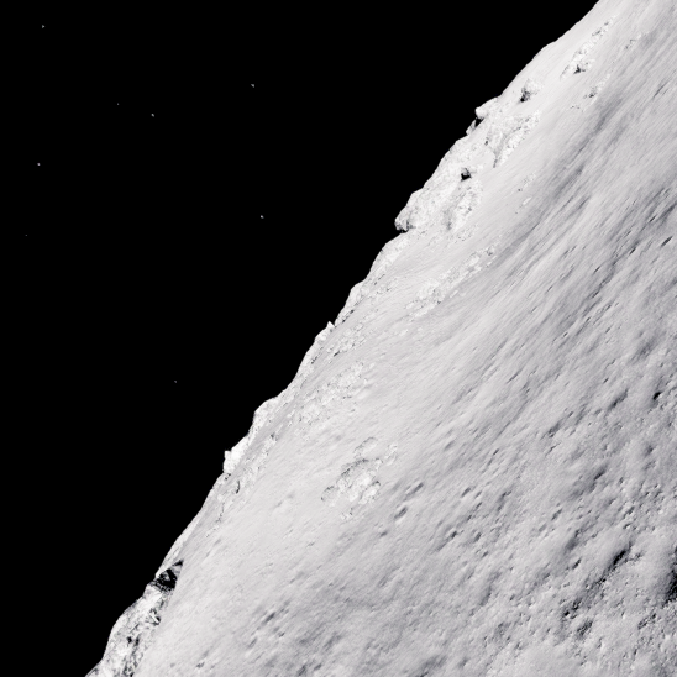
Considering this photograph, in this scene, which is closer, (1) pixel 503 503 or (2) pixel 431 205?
(1) pixel 503 503

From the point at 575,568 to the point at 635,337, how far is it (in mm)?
6577

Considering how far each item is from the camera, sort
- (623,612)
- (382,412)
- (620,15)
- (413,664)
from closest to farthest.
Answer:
1. (623,612)
2. (413,664)
3. (382,412)
4. (620,15)

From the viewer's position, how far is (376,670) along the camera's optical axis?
10692 mm

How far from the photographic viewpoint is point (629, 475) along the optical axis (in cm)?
814

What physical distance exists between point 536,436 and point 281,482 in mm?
21022

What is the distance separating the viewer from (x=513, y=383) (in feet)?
50.7

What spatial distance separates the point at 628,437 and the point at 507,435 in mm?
4648

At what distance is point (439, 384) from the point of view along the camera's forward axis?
22.2 m

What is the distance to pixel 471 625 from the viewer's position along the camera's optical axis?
9021mm

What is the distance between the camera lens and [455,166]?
73580mm

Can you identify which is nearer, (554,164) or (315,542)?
(315,542)

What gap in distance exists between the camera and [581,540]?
813 cm

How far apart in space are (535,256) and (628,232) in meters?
8.49

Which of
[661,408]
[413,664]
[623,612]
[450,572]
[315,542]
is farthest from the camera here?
[315,542]

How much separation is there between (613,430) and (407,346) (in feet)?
67.8

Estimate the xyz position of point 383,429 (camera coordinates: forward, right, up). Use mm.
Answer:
(23257, 2658, -5250)

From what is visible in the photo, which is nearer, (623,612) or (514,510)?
(623,612)

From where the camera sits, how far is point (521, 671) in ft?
24.0

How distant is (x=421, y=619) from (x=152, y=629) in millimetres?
26354

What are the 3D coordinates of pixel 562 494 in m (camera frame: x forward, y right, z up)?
(9.39, 5.27, -3.65)

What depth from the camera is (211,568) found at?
2777cm

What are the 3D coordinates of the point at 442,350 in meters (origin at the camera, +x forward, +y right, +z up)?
(25.37, 6.73, -0.70)
